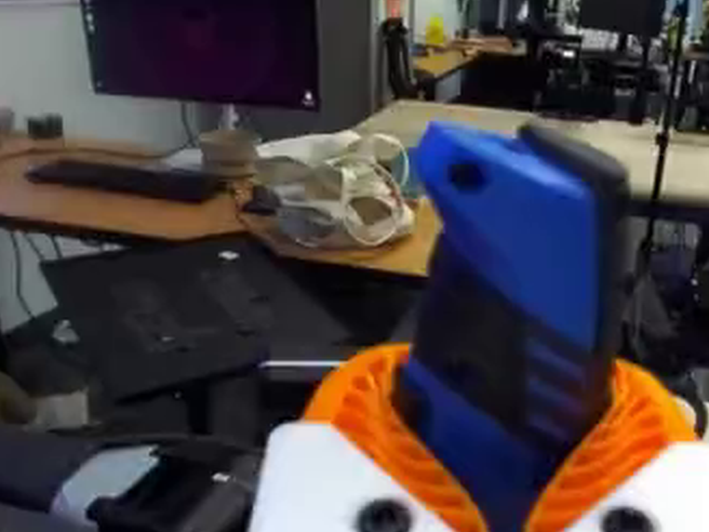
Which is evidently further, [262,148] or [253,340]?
[262,148]

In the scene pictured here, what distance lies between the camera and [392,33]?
2.830 m

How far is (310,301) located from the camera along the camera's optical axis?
95.9 cm

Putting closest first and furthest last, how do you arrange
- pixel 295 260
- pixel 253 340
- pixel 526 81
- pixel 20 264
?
pixel 253 340
pixel 295 260
pixel 20 264
pixel 526 81

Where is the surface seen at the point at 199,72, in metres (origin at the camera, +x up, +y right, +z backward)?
(0.413, -0.321, -1.792)

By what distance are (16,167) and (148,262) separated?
97.9cm

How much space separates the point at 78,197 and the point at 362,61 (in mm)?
1269

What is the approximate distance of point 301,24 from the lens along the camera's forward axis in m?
1.658

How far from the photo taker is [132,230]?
153.4 centimetres

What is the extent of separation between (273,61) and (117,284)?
84.5cm

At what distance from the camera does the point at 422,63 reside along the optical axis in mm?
3233

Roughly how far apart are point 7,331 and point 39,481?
2.318 m

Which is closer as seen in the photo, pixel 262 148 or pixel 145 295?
pixel 145 295

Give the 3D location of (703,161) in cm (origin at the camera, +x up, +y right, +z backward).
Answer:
(29.0, 94.7, -204.9)

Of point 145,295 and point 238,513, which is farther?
point 145,295

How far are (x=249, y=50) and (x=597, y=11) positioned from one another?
8.962ft

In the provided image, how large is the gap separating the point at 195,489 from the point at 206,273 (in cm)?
66.3

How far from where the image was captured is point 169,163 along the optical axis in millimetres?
1897

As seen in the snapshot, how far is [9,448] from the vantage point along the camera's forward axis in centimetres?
41.4

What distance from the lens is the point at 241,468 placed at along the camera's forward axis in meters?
0.390

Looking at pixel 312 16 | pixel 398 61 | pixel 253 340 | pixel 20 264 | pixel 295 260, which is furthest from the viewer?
pixel 398 61

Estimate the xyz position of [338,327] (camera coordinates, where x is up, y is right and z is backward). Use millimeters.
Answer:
(-69, -16, -899)

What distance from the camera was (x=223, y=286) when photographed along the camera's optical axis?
0.992 meters
